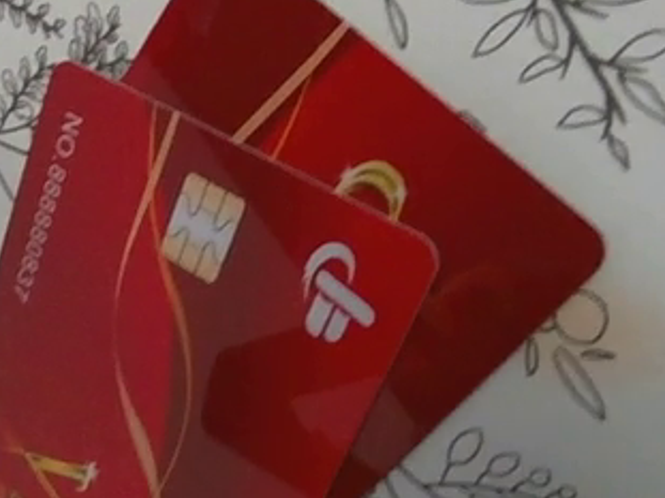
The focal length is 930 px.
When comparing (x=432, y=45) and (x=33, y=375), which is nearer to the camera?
(x=432, y=45)

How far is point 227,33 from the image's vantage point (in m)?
0.105

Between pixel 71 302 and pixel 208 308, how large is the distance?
21 mm

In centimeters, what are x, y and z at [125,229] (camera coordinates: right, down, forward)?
(-2.6, -0.2, 11.4)

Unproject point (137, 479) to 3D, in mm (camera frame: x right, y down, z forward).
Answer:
(-25, 30, 118)

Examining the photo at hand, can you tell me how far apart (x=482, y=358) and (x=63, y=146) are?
0.189 feet

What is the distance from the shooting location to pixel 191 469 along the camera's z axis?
11.5 centimetres

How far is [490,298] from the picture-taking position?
98 mm

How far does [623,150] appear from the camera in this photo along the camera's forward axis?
92 mm

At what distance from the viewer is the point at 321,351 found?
10.6 centimetres

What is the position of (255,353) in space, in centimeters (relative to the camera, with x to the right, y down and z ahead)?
(-0.9, 1.2, 10.9)

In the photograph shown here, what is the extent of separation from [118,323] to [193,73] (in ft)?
0.109

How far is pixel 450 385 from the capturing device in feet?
0.330

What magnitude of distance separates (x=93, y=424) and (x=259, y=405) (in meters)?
0.026

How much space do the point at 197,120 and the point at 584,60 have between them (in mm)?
42

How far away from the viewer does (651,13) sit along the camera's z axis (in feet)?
0.294

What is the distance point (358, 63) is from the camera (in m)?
0.100

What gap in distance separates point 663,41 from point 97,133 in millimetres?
63

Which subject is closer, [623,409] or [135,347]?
[623,409]

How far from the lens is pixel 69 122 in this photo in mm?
115
